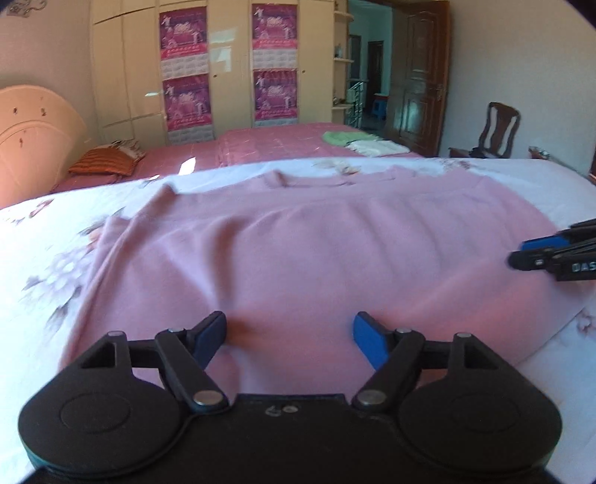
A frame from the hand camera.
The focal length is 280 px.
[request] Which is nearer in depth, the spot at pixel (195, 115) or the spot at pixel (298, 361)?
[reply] spot at pixel (298, 361)
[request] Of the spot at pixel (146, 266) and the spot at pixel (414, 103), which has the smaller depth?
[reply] spot at pixel (146, 266)
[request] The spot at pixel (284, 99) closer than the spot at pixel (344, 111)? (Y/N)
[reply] Y
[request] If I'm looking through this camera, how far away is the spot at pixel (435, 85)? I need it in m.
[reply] 2.3
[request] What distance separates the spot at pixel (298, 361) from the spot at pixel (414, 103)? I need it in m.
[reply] 3.4
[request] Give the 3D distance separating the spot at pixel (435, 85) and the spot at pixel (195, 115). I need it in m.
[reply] 2.4
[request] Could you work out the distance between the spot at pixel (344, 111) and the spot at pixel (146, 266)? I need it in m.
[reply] 3.0
